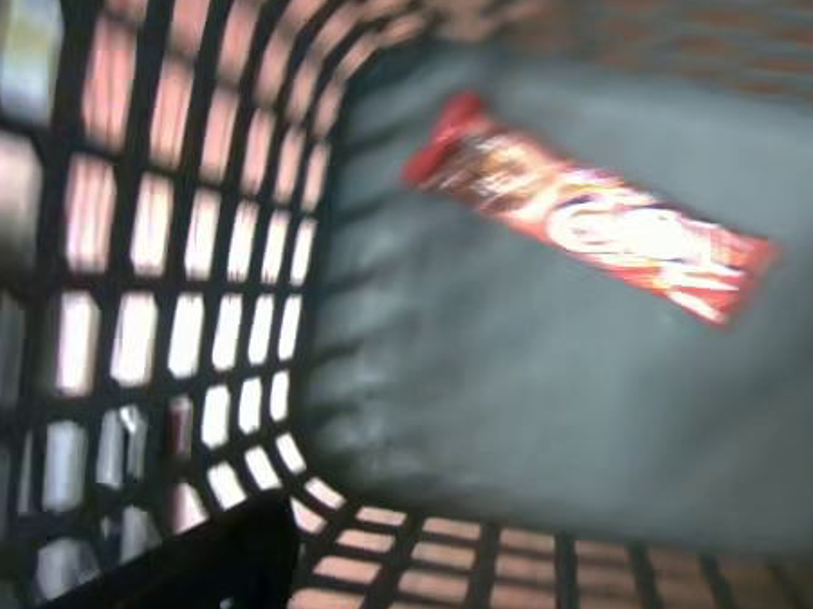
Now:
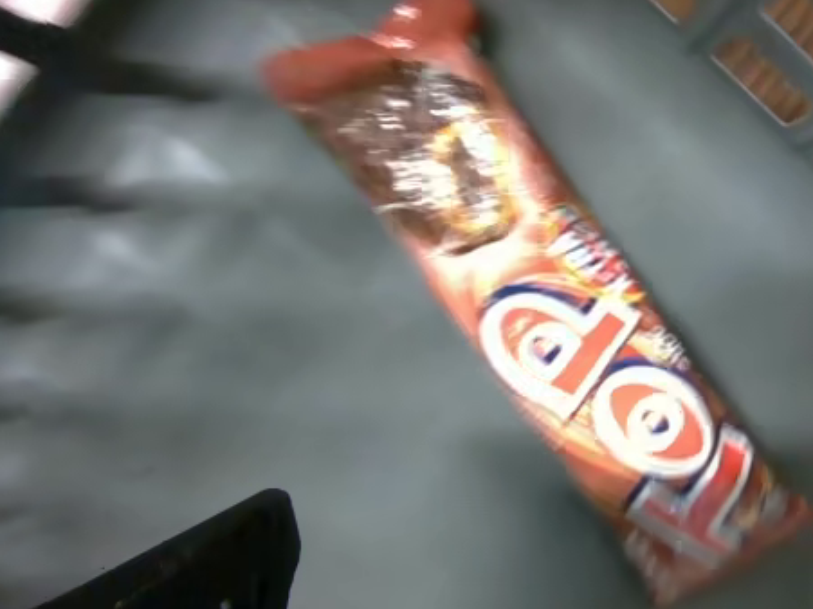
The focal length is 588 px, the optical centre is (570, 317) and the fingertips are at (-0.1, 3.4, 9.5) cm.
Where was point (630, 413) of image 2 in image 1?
[638, 235]
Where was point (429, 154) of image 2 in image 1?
[488, 171]
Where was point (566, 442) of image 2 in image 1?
[617, 265]
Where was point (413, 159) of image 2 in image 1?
[482, 178]
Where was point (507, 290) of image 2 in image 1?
[554, 211]
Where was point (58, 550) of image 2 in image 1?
[420, 454]
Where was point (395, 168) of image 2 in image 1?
[476, 187]
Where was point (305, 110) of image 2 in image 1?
[425, 186]
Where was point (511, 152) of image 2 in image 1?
[524, 149]
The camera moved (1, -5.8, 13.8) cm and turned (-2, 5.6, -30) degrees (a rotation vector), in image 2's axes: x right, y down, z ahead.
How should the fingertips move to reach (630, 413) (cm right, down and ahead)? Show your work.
In image 1: (638, 235)
Lens distortion: small
Corrected for the turn = (638, 235) rotated by (2, -5.6, 30) degrees = (620, 246)
Parallax in y = 246 - 413 = -167 px
Pixels from centre = 246 - 317 = -71 px
Depth = (focal length × move down - pixels from centre × move ahead) / parallax = (588 × (-5.8) - (-71) × 13.8) / (-167) = (-3410.4 - (-979.8)) / (-167) = -2430.6 / (-167) = 14.6 cm
Right of the camera = (x - centre x) × depth / focal length = (630 - 570) × 14.6 / 588 = 1.5 cm
Down from the camera = (y - centre y) × depth / focal length = (413 - 317) × 14.6 / 588 = 2.4 cm
Offset = (right, down, depth) - fingertips = (1.5, 2.4, 14.6) - (-0.1, 3.4, 9.5) = (1.6, -1.0, 5.1) cm
Would the fingertips close on that exact spot? no
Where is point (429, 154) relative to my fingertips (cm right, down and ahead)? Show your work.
In image 1: (488, 171)
Lens distortion: small
Corrected for the turn = (488, 171) rotated by (2, -5.6, 30) degrees = (522, 111)
Parallax in x = 522 - 429 = 93 px
Pixels from centre = 522 - 570 = -48 px
Depth = (focal length × move right - pixels from centre × move ahead) / parallax = (588 × 1 - (-48) × 13.8) / 93 = (588 - (-662.4)) / 93 = 1250.4 / 93 = 13.4 cm
Right of the camera = (x - centre x) × depth / focal length = (429 - 570) × 13.4 / 588 = -3.2 cm
Down from the camera = (y - centre y) × depth / focal length = (154 - 317) × 13.4 / 588 = -3.7 cm
Offset = (right, down, depth) - fingertips = (-3.2, -3.7, 13.4) - (-0.1, 3.4, 9.5) = (-3.1, -7.1, 3.9) cm
Would the fingertips close on that exact spot? no
